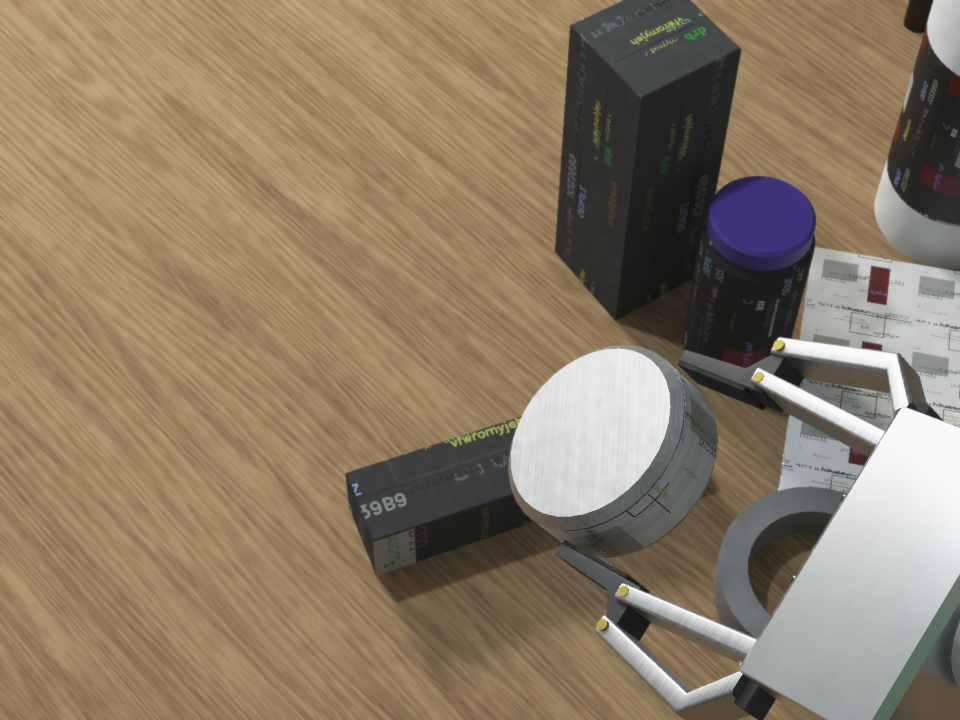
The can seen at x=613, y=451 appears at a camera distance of 70 cm.
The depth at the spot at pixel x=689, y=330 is 102 cm.
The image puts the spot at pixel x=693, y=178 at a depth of 99 cm.
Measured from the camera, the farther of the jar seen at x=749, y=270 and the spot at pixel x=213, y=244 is the spot at pixel x=213, y=244.
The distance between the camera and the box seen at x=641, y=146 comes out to 93 cm.
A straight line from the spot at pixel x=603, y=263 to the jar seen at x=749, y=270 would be 12 cm long.
